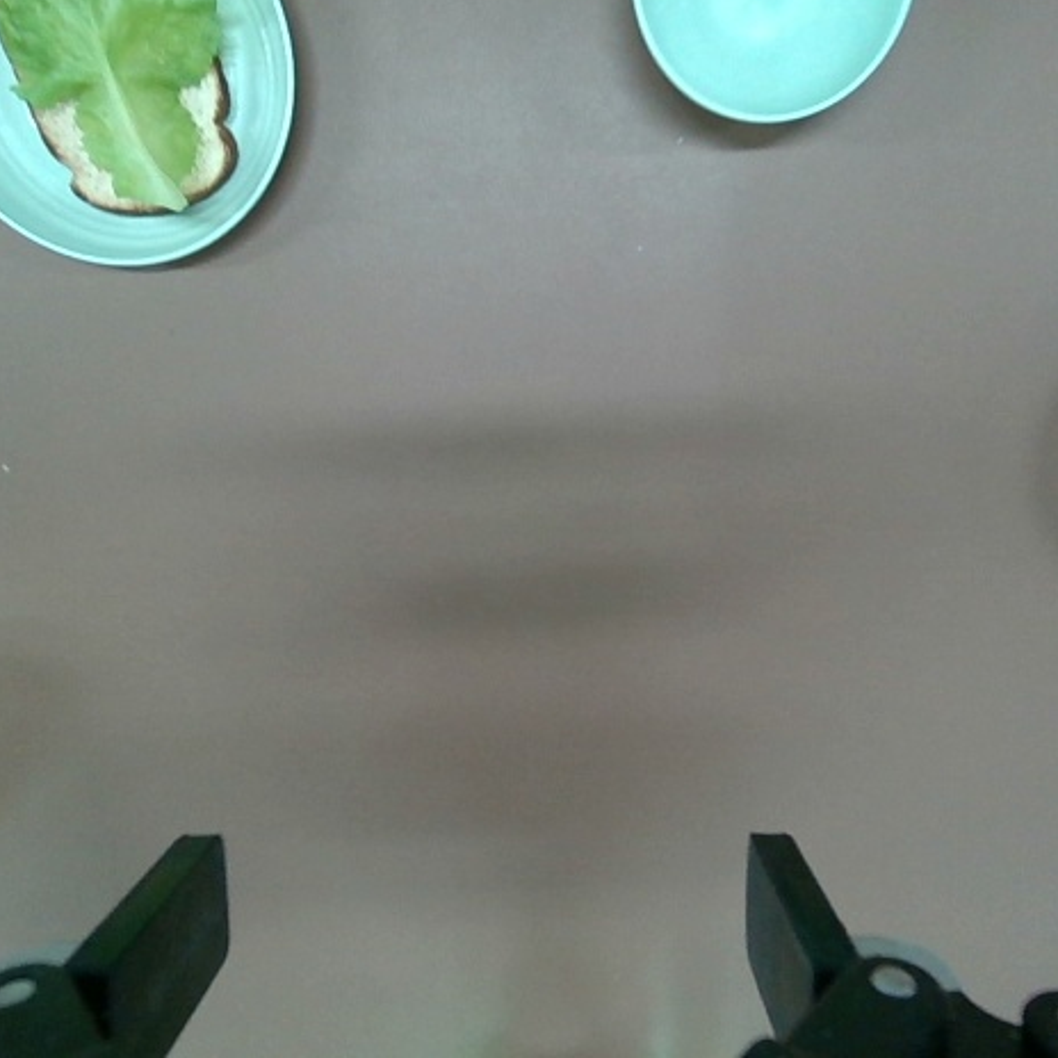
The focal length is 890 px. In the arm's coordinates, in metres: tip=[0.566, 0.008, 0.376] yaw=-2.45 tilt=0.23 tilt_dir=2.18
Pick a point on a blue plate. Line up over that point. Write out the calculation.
Blue plate: pixel (758, 42)
Spot straight below the gripper: (538, 426)
Offset right in the image: about 0.119 m
Offset up in the image: about 0.203 m
Image right, in the arm's axes = (cos(yaw), sin(yaw)) = (cos(-2.45), sin(-2.45)) = (-0.770, -0.638)
Image up, in the arm's axes = (-sin(yaw), cos(yaw)) = (0.638, -0.770)
Move = offset right * image right + offset up * image up = 0.119 * (-0.770, -0.638) + 0.203 * (0.638, -0.770) = (0.038, -0.232) m
Target = tip + move = (0.566, 0.008) + (0.038, -0.232) = (0.604, -0.224) m
Distance to move = sqrt(0.038^2 + (-0.232)^2) = 0.235 m
Lined up before moving (within 0.02 m)? 0.235 >= 0.02, so no
